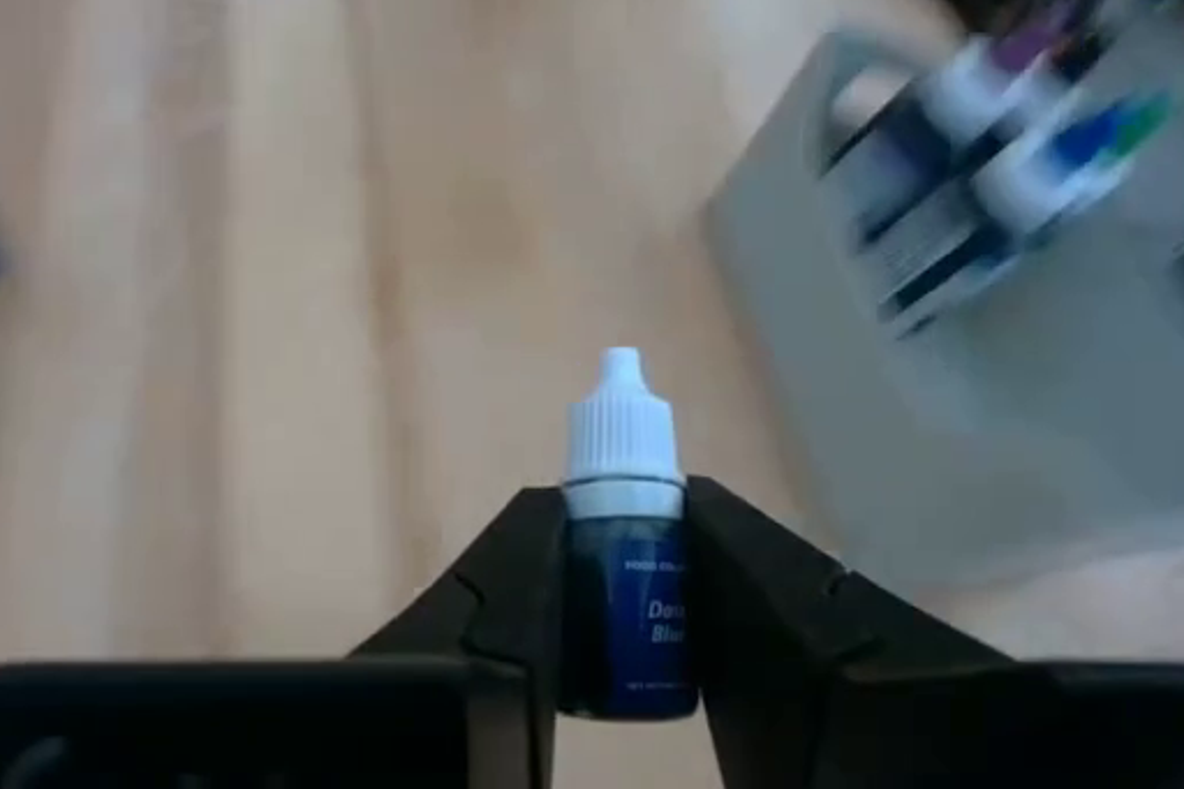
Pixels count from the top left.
Prompt: How far away from the viewer does the small dark-blue food coloring bottle at pixel (627, 662) sit (centimetres)? Roughly is fine.
Response: In this image, the depth of the small dark-blue food coloring bottle at pixel (627, 662) is roughly 8 cm.

Prompt: So how long's the small dark-blue food coloring bottle at pixel (627, 662) (centimetres)? Roughly is fine.
Response: The length of the small dark-blue food coloring bottle at pixel (627, 662) is about 5 cm.

